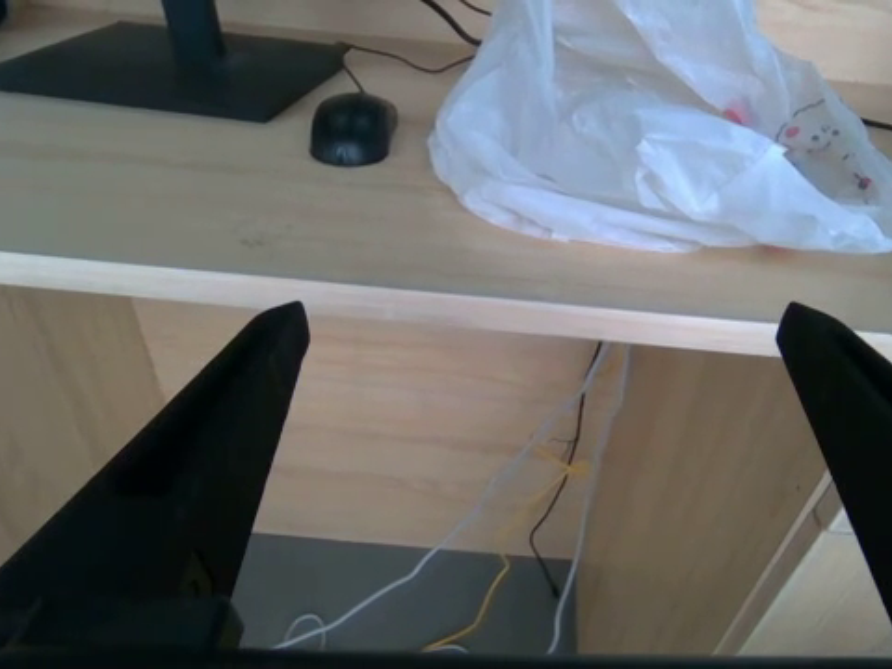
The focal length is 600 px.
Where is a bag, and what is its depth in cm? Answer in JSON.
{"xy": [655, 129], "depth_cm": 24.4}
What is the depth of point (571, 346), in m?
0.831
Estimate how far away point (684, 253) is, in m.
0.307
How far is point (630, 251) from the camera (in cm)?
30.4
